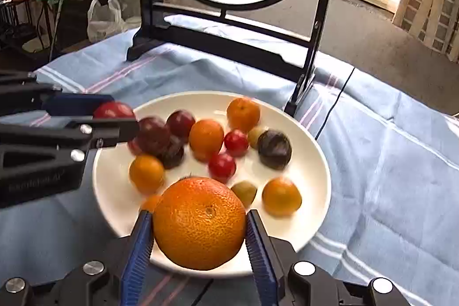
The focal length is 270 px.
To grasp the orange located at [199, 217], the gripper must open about 4 cm.
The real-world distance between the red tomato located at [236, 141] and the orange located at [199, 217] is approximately 21 cm.
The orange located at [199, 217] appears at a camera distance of 11 cm.
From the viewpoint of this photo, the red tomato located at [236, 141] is 31 cm away.
